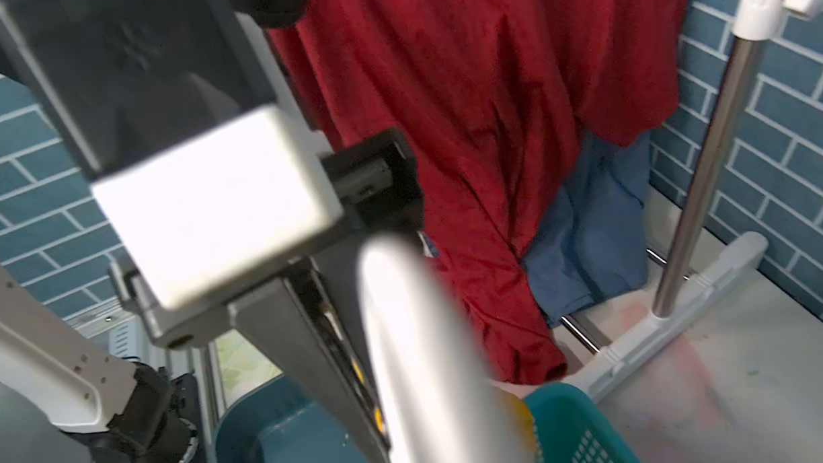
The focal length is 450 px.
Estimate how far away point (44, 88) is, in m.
0.062
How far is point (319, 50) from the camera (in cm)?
42.5
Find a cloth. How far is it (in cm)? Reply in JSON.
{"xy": [588, 260], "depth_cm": 61.4}
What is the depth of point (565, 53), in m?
0.502
